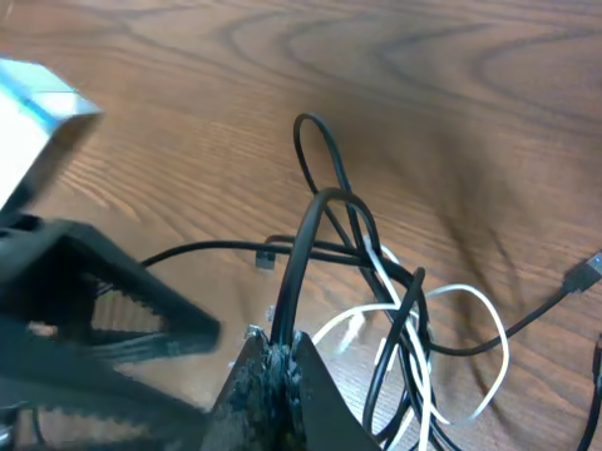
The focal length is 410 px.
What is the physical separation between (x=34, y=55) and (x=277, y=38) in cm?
45.5

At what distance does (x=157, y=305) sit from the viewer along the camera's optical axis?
16.4 centimetres

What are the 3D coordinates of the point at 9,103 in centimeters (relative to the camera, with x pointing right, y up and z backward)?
(-6.9, 2.9, -9.1)

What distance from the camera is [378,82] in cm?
40.0

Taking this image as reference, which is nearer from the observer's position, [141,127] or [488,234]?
[488,234]

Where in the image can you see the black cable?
(297, 268)

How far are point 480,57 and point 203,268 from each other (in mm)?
330

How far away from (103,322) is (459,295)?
0.876ft

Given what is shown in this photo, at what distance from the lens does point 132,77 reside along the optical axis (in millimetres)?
532

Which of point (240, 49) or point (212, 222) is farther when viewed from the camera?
point (240, 49)

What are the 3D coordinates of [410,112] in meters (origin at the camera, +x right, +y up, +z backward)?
(0.100, 0.104, -0.381)

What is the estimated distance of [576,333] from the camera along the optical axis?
30.1cm

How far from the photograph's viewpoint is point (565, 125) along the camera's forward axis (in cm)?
33.4

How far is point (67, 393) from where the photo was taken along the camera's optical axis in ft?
0.34

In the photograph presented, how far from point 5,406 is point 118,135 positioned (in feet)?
1.57

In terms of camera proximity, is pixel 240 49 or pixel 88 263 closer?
pixel 88 263

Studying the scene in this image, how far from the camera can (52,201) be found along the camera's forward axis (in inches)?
21.16

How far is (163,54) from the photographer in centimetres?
52.0
